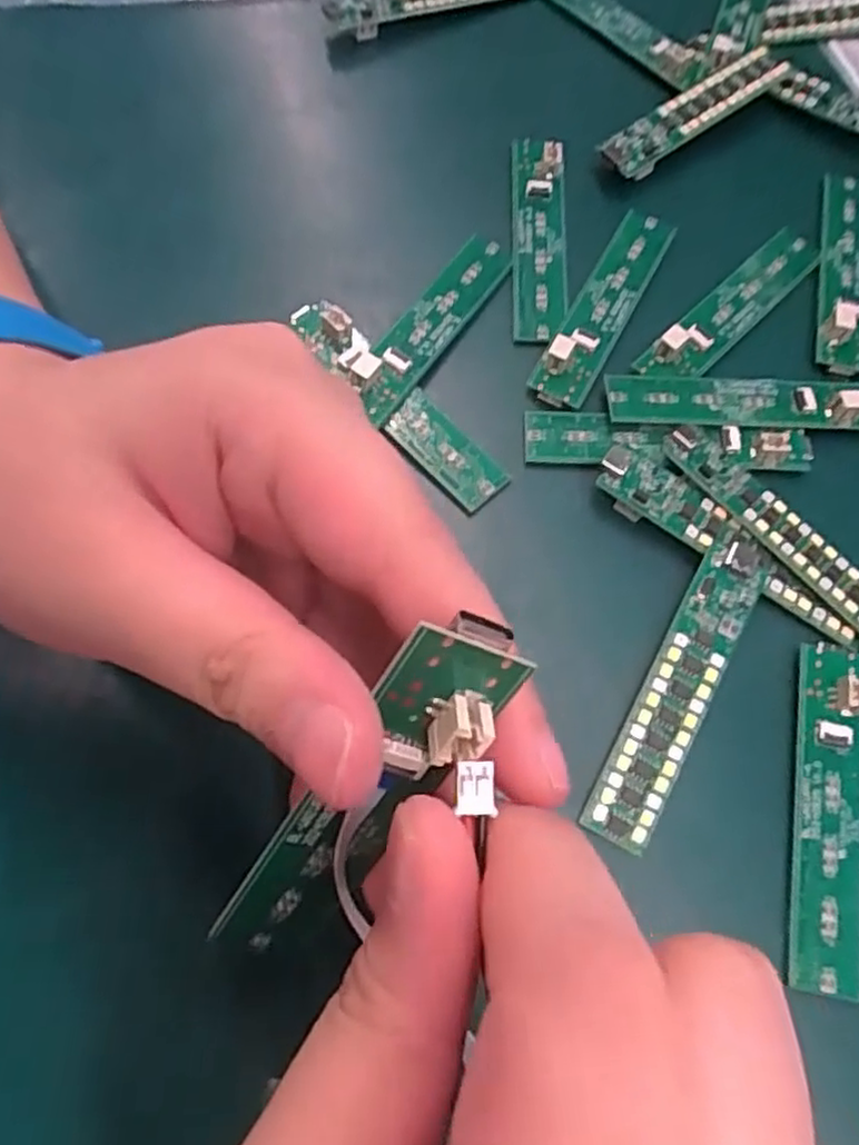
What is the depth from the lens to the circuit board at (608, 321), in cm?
24.5
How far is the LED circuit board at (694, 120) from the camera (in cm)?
27.3
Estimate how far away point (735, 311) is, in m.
0.24
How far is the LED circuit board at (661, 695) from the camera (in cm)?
20.2
